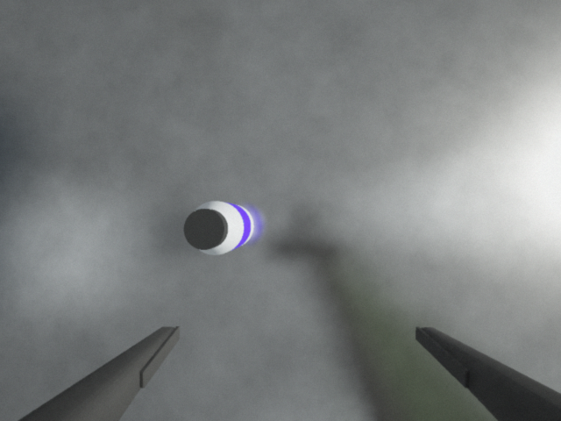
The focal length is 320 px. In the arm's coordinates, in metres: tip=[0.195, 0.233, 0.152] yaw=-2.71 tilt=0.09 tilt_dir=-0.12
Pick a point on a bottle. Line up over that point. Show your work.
Bottle: at (218, 227)
Spot straight below the gripper: (300, 270)
Error right in the picture ~ -0.057 m
Error up in the picture ~ 0.045 m
Picture right, in the arm's axes = (cos(yaw), sin(yaw)) = (cos(-2.71), sin(-2.71)) = (-0.908, -0.418)
Picture up, in the arm's axes = (-sin(yaw), cos(yaw)) = (0.418, -0.908)
Move = error right * picture right + error up * picture up = -0.057 * (-0.908, -0.418) + 0.045 * (0.418, -0.908) = (0.071, -0.017) m
Target = tip + move = (0.195, 0.233) + (0.071, -0.017) = (0.266, 0.216) m
Distance to move = sqrt(0.071**2 + (-0.017)**2) = 0.073 m
Lined up to begin with (within 0.02 m)? 0.073 >= 0.02, so no
